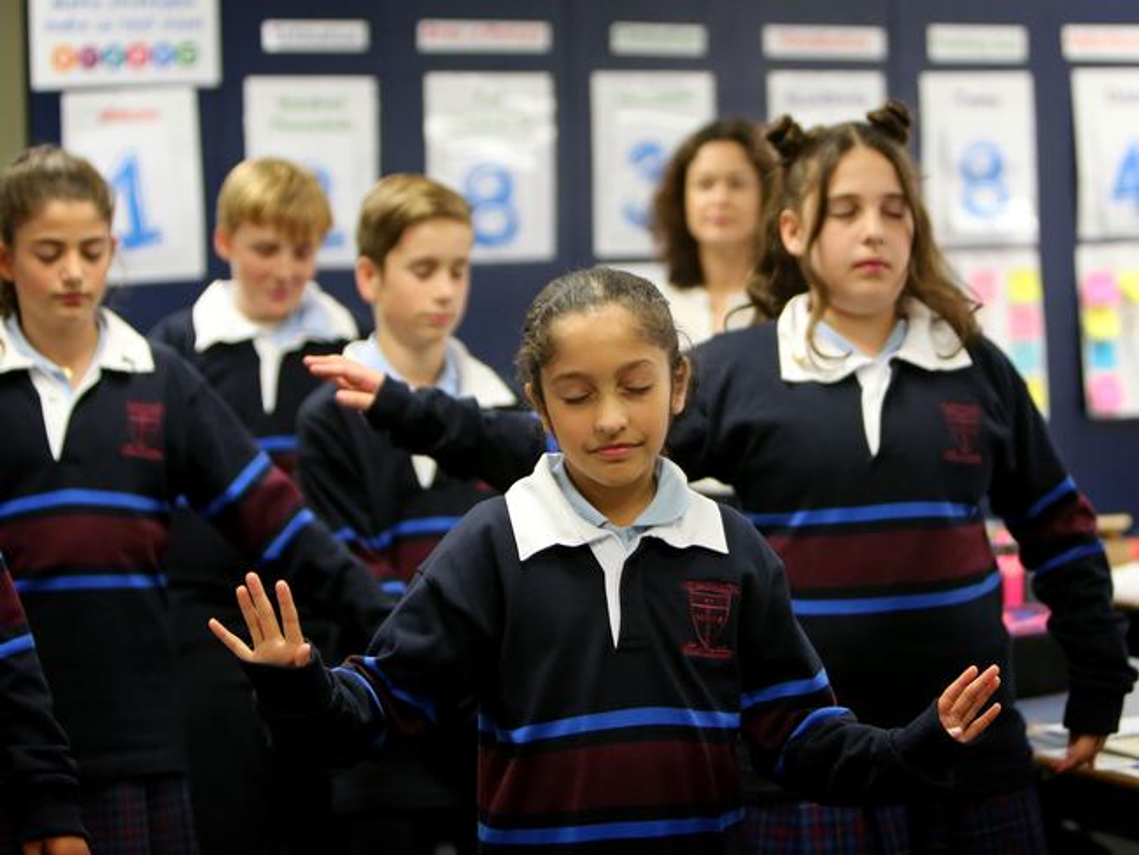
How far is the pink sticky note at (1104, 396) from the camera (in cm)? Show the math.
Endpoints: (1105, 373), (1104, 418)
Real span ≈ 14.8 cm
Apparent span = √((1105 - 1104)² + (418 - 373)²) = 45 px
Focal length ≈ 1520 px
Depth = focal length × real span / apparent span = 1520 × 14.8 / 45 = 499.9 cm
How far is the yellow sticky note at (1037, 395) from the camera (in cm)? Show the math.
Endpoints: (1034, 377), (1047, 417)
Real span ≈ 13.6 cm
Apparent span = √((1047 - 1034)² + (417 - 377)²) = 42 px
Depth = focal length × real span / apparent span = 1520 × 13.6 / 42 = 492.2 cm
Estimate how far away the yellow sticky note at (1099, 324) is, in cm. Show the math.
Endpoints: (1081, 323), (1122, 323)
Real span ≈ 13.7 cm
Apparent span = 1122 - 1081 = 41 px
Depth = focal length × real span / apparent span = 1520 × 13.7 / 41 = 507.9 cm
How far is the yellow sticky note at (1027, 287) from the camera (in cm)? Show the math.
Endpoints: (1025, 267), (1025, 303)
Real span ≈ 11.6 cm
Apparent span = 303 - 267 = 36 px
Depth = focal length × real span / apparent span = 1520 × 11.6 / 36 = 489.8 cm
